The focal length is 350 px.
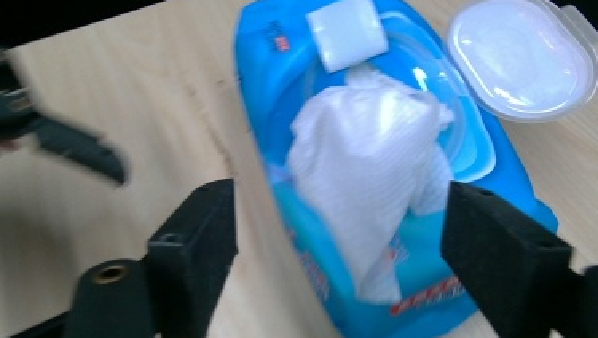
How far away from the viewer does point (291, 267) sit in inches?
8.22

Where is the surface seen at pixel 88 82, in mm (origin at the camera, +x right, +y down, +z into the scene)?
(-170, -70, 283)

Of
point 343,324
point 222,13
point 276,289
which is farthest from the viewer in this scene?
point 222,13

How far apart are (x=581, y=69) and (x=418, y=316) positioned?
15.1 cm

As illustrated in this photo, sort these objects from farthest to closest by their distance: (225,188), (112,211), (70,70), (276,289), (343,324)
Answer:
(70,70), (112,211), (276,289), (343,324), (225,188)

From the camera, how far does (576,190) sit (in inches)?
9.05

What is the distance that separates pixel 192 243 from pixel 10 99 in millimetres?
130

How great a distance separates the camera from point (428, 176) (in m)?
0.157

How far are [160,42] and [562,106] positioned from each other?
0.973 feet

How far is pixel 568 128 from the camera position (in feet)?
0.835

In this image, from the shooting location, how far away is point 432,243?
0.152 m

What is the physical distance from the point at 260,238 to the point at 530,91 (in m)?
0.173

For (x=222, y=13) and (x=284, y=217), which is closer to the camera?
(x=284, y=217)

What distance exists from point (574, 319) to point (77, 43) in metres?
0.371

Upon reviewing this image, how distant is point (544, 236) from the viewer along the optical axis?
0.213 ft

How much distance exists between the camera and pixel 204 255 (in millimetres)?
72

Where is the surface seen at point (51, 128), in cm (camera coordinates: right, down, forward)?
(-10.4, -1.7, 14.7)

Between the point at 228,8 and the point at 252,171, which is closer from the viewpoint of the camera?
the point at 252,171

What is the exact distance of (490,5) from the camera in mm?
203

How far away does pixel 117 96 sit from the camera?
0.904 feet

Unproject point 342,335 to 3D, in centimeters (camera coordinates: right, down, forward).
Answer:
(2.4, 9.1, 18.6)

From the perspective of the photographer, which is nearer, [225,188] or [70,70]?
[225,188]

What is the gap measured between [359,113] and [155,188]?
15.0cm
